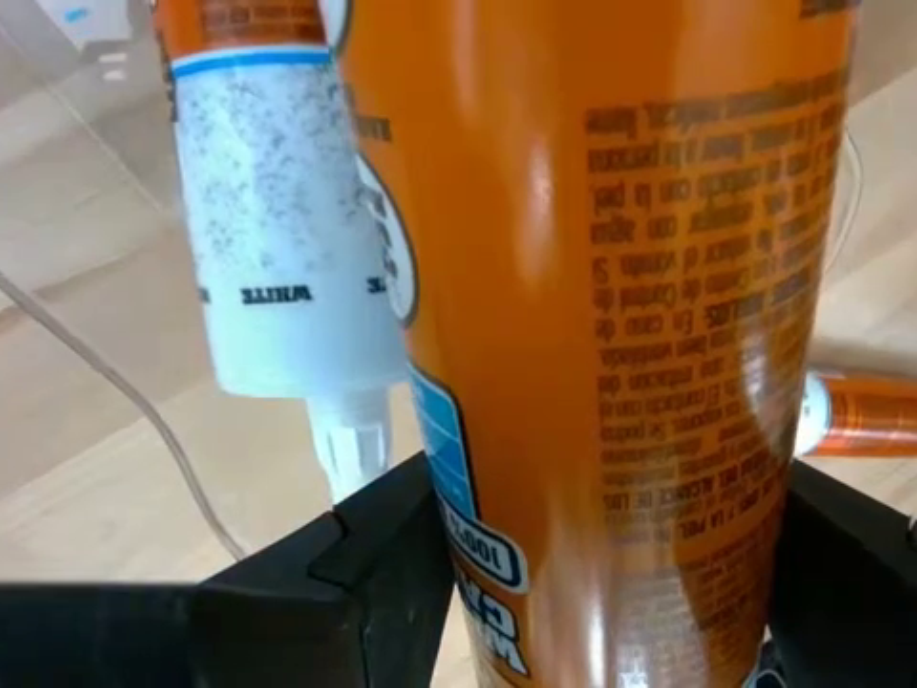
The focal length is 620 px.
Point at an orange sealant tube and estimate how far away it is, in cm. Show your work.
Pixel: (868, 417)
Endpoints: (905, 455), (906, 380)
Apparent span = sqrt((906 - 905)^2 + (455 - 380)^2) = 75 px
True span ≈ 4.4 cm
Distance from the camera = focal length * true span / apparent span = 620 * 4.4 / 75 = 36.4 cm
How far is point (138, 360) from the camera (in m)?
0.22
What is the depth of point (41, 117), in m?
0.17
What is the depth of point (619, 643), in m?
0.08
